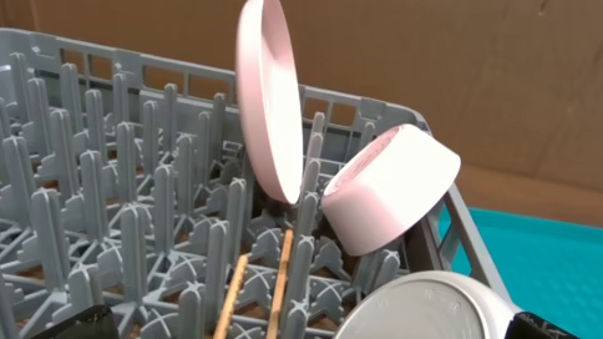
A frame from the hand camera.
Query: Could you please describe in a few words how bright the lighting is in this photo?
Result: Bright enough to see clearly
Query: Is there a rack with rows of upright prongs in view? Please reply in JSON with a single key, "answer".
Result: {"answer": "yes"}
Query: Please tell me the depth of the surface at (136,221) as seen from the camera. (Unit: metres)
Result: 0.236 m
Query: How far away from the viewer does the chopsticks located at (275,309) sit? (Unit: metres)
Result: 0.277 m
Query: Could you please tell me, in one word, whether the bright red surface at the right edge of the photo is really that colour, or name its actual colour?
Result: Turquoise
